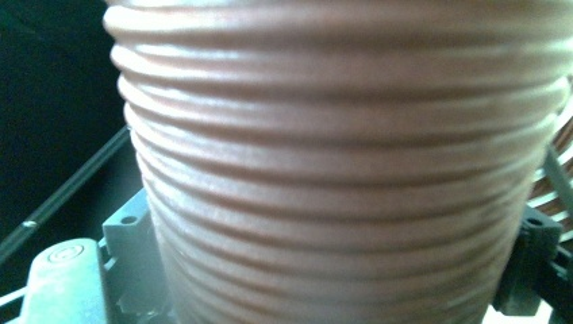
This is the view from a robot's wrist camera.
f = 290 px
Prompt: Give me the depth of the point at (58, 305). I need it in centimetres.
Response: 5.1 centimetres.

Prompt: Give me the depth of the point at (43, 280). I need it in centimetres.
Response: 5.6 centimetres.

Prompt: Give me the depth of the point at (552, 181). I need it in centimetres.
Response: 12.3 centimetres.

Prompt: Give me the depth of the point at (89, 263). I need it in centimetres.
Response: 5.9 centimetres.

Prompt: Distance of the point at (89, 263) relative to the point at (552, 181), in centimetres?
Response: 16.5 centimetres.

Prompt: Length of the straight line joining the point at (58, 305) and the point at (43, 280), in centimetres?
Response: 0.9 centimetres.

